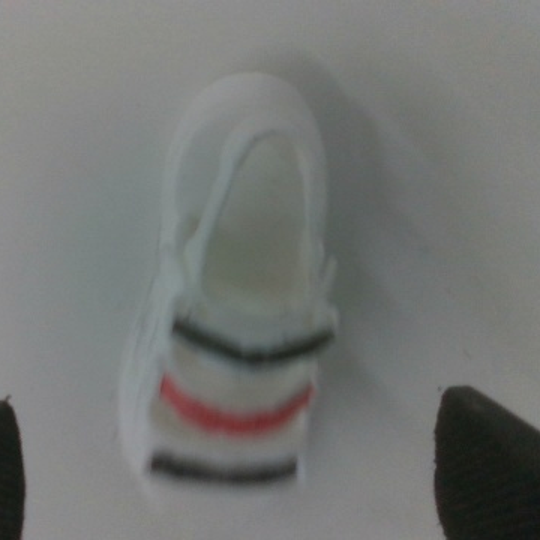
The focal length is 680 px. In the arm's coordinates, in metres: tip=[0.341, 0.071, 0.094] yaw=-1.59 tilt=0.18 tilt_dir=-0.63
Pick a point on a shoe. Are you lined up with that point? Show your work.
Shoe: pixel (230, 338)
Where the gripper would land: (207, 347)
Offset right in the picture ≈ 0.005 m
Offset up in the picture ≈ 0.001 m
Picture right, in the arm's axes = (cos(yaw), sin(yaw)) = (cos(-1.59), sin(-1.59)) = (-0.019, -1.000)
Picture up, in the arm's axes = (-sin(yaw), cos(yaw)) = (1.000, -0.019)
Move = offset right × picture right + offset up × picture up = 0.005 × (-0.019, -1.000) + 0.001 × (1.000, -0.019) = (0.001, -0.005) m
Goal = tip + move = (0.341, 0.071) + (0.001, -0.005) = (0.342, 0.066) m
Length of the move = √(0.001² + (-0.005)²) = 0.005 m
Lined up (within 0.02 m)? 0.005 < 0.02, so yes
